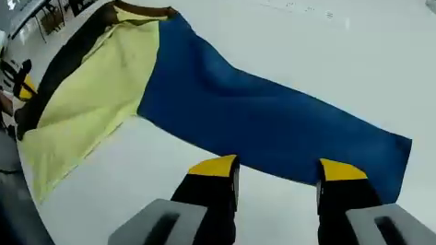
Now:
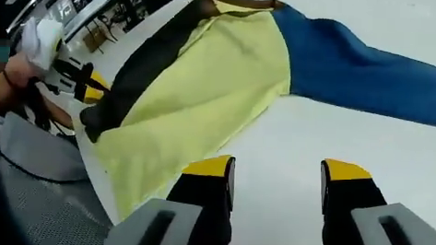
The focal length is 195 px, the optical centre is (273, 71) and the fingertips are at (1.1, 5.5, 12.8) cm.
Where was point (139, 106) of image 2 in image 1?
[47, 111]
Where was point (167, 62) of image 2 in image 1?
[71, 69]
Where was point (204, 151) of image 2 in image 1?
[76, 157]
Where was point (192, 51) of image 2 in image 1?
[91, 59]
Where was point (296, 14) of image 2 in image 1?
[183, 24]
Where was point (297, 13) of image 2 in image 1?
[184, 23]
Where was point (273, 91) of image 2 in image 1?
[124, 111]
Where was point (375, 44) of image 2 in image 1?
[250, 67]
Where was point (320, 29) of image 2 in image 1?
[190, 44]
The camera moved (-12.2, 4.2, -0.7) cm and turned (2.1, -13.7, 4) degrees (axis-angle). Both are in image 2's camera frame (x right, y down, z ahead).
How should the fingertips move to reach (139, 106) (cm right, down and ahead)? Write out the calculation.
Match in image 1: (47, 111)
Lens distortion: too large to triangulate
Depth ≈ 22.7 cm
Right of the camera ≈ -19.2 cm
Down from the camera ≈ 5.0 cm
From the fingertips = (right, down, depth) − fingertips = (-19.2, 5.0, 22.7) − (1.1, 5.5, 12.8) = (-20.3, -0.5, 9.9) cm
Between the fingers? no
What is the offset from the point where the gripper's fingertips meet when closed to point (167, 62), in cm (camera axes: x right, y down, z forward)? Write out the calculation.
Match in image 1: (71, 69)
Lens distortion: too large to triangulate
Depth ≈ 28.8 cm
Right of the camera ≈ -17.7 cm
Down from the camera ≈ -1.5 cm
From the fingertips = (right, down, depth) − fingertips = (-17.7, -1.5, 28.8) − (1.1, 5.5, 12.8) = (-18.8, -7.0, 16.0) cm
Between the fingers? no
